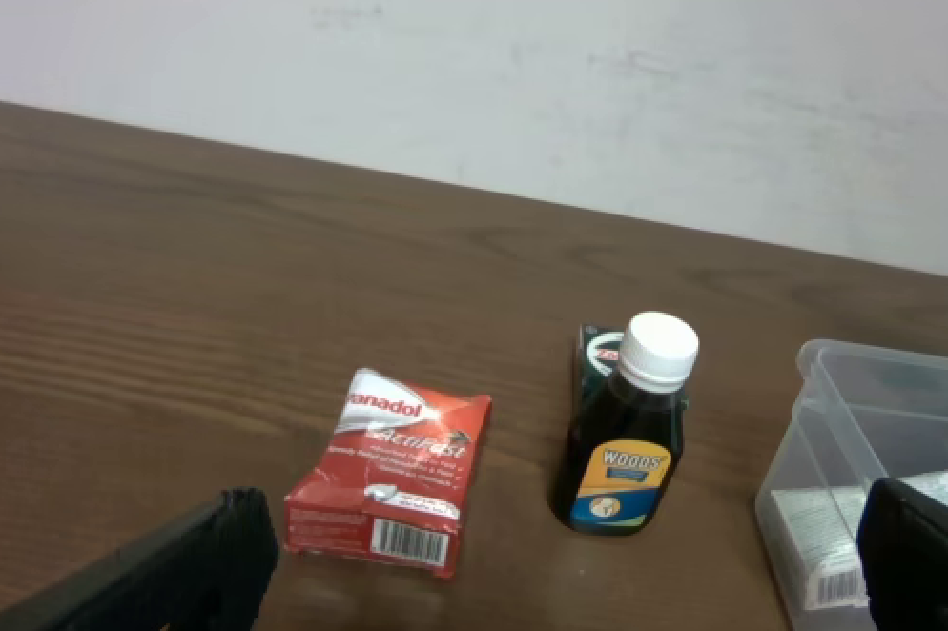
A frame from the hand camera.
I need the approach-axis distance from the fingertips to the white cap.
roughly 14.1 cm
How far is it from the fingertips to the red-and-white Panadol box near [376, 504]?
roughly 17.2 cm
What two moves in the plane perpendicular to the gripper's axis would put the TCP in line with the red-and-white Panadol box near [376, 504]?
6.9 cm left, 11.0 cm down
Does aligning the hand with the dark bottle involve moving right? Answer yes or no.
yes
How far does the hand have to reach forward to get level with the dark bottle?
roughly 13.7 cm
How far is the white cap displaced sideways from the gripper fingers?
4.3 cm right
